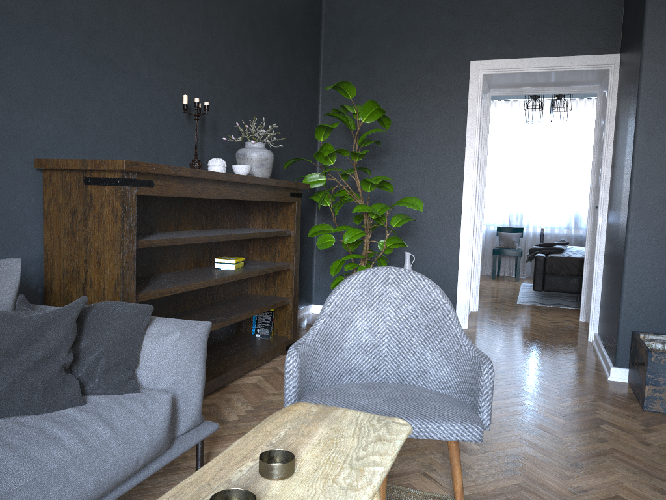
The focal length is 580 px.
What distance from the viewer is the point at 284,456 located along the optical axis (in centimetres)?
105

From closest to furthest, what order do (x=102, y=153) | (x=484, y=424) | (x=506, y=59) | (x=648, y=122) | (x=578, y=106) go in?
1. (x=484, y=424)
2. (x=102, y=153)
3. (x=648, y=122)
4. (x=506, y=59)
5. (x=578, y=106)

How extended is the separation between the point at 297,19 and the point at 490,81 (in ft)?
6.21

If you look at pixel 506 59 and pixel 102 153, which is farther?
pixel 506 59

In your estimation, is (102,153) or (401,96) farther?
(401,96)

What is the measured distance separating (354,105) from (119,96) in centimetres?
196

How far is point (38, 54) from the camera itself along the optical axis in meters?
2.37

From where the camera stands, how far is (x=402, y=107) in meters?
5.10

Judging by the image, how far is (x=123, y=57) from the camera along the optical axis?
9.34 ft

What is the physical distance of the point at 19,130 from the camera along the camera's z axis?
231cm

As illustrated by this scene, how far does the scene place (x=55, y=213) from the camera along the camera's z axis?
2.40 m

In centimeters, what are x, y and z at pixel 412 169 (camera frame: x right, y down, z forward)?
(71, -79, 511)

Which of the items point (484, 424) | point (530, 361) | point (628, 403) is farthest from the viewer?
point (530, 361)

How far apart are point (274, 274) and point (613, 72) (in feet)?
10.0

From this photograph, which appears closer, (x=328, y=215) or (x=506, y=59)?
(x=506, y=59)

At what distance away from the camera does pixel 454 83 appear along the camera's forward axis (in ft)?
16.2

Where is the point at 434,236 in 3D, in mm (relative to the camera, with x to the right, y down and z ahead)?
(892, -199, 5087)

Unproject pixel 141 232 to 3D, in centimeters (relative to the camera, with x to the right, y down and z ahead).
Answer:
(-100, -14, 300)

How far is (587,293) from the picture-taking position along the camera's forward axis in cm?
553

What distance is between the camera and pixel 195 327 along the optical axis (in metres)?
2.01

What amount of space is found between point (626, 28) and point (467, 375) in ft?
11.7

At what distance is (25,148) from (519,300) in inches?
223

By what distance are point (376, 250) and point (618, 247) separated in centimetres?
207
